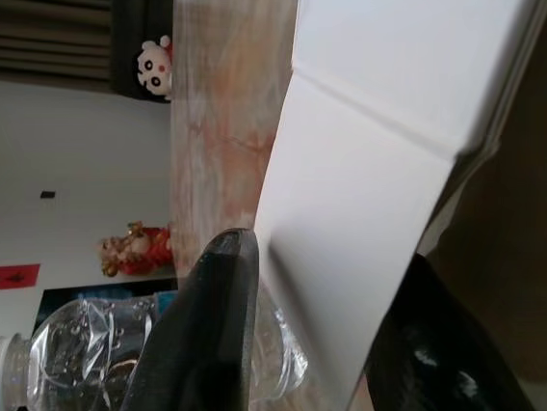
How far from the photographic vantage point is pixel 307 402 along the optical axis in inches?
7.20

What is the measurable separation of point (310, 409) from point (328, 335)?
121 millimetres

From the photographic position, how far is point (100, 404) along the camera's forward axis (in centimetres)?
15.8

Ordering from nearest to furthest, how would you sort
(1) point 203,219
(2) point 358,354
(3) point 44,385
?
(2) point 358,354, (3) point 44,385, (1) point 203,219

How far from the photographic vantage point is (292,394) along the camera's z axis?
0.660 feet

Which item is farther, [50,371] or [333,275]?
[50,371]

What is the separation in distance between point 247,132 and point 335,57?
0.190 m

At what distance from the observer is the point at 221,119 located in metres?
0.340

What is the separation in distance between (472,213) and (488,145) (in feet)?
0.121

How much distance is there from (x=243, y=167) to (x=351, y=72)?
20.6cm

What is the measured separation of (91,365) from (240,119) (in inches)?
7.35

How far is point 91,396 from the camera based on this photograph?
158 millimetres

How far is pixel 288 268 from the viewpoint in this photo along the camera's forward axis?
0.100 metres

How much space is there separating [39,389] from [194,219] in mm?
364

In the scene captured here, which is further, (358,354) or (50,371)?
(50,371)

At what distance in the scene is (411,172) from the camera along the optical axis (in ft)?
0.210

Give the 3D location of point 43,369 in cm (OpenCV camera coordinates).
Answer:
(-9.7, 6.9, 16.1)

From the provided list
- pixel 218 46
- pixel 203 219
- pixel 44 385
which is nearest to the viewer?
pixel 44 385

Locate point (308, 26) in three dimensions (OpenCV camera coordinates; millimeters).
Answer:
(9, -44, 96)

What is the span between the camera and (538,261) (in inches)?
2.94

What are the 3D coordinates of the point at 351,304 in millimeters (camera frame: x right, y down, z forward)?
(15, 19, 74)

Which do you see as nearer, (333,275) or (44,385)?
(333,275)

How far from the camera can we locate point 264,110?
0.233 meters
